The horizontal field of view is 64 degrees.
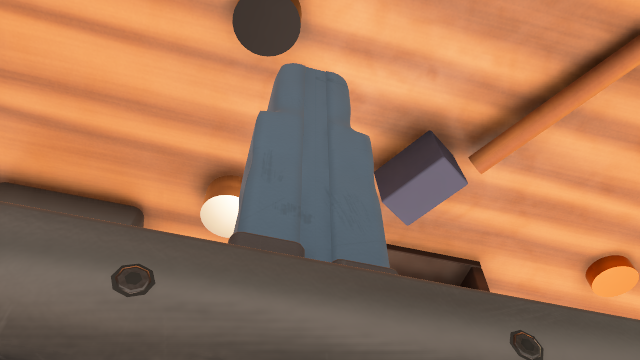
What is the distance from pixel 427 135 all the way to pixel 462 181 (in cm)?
4.8

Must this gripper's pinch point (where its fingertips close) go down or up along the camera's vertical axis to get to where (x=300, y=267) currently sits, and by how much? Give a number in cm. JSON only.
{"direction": "down", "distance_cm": 3.6}

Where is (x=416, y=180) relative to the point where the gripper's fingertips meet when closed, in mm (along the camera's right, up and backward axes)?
(78, -25, -238)

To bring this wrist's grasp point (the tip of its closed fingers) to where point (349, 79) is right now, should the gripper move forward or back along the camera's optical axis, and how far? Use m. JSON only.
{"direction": "forward", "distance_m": 0.240}

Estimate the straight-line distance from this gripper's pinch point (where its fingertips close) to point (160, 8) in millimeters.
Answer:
253

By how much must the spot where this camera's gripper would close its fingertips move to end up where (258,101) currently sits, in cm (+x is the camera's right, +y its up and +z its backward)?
(-4.4, 3.7, -25.1)

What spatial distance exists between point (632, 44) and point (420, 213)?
0.19m

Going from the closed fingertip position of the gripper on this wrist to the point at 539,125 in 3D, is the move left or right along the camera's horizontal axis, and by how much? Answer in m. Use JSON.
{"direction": "right", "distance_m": 0.170}

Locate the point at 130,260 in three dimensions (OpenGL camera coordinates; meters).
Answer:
(-0.022, -0.010, -0.060)

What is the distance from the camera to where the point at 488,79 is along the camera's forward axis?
390 millimetres

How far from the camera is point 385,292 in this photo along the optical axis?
6.8cm

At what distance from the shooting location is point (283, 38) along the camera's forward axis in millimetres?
349

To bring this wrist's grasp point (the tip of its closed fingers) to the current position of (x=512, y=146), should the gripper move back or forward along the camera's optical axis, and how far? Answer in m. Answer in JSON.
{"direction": "forward", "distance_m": 0.243}

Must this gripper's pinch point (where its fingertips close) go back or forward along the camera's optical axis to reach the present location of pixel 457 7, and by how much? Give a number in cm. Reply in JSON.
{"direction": "forward", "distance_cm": 20.7}

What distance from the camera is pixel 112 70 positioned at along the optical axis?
0.39 m

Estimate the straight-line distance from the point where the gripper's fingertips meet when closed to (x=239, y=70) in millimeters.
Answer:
249

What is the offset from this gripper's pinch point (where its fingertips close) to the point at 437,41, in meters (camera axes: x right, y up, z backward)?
(0.090, 0.077, -0.222)

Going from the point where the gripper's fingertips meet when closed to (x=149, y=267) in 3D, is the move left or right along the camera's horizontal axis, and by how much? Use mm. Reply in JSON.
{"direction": "left", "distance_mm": 16}

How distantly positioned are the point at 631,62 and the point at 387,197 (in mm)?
197

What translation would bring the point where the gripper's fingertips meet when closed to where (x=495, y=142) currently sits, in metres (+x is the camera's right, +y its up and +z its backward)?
(0.141, 0.005, -0.247)
